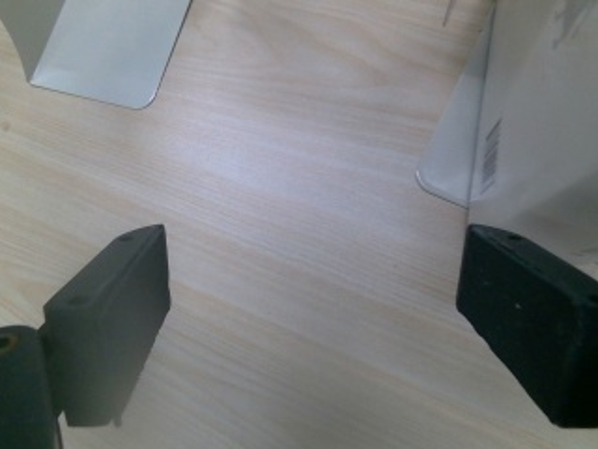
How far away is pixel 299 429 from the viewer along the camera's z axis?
18.1 centimetres

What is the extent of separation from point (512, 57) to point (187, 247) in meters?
0.17

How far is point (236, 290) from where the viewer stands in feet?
0.65

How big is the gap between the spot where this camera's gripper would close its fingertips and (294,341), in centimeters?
9.0

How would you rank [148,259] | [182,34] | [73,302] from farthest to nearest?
[182,34] > [148,259] > [73,302]

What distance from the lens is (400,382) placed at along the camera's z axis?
0.18 meters

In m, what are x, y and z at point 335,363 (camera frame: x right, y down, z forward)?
(0.016, 0.063, 0.184)

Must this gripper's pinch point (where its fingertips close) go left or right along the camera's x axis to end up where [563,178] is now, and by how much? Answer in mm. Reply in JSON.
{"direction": "right", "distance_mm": 60}

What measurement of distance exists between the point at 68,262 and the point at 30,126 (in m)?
0.09

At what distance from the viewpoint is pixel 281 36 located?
0.22m

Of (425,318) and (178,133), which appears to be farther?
(178,133)

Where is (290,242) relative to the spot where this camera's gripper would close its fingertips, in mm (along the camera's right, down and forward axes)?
(-7, 2, 85)

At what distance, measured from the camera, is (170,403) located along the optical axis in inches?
7.52

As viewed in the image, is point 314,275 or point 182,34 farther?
point 182,34

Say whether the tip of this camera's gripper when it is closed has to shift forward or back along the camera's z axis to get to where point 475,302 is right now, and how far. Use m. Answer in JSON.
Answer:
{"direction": "back", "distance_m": 0.021}

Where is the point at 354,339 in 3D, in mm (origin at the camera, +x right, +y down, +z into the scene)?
(25, 52, 185)

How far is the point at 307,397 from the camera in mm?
183

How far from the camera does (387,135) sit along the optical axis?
0.659 ft

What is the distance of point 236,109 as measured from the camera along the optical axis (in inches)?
8.45

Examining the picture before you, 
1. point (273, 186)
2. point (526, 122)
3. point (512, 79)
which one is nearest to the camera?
point (526, 122)

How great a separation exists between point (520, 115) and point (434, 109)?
0.212ft

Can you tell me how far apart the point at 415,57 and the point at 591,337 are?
0.17 m

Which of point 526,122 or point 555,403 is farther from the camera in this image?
point 526,122

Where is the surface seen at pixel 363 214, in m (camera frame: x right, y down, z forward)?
(0.030, -0.005, 0.195)

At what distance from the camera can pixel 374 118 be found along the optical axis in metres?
0.20

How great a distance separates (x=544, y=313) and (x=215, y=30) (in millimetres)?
216

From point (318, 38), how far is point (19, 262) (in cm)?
20.4
